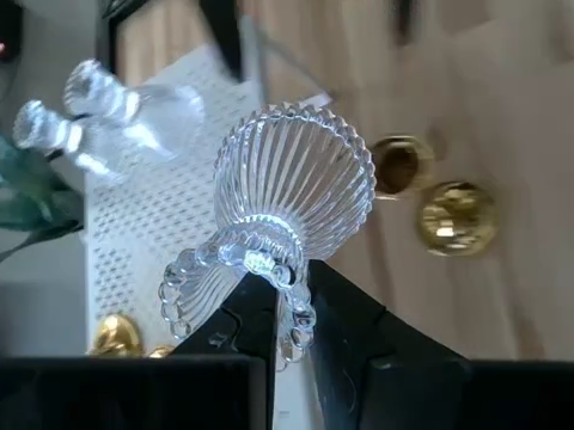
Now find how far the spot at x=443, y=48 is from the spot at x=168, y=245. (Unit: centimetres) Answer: About 33.0 cm.
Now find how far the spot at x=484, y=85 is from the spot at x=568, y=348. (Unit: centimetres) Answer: About 23.2 cm.
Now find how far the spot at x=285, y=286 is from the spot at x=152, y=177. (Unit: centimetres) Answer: About 29.7 cm.
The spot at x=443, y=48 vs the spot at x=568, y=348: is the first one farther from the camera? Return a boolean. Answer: True
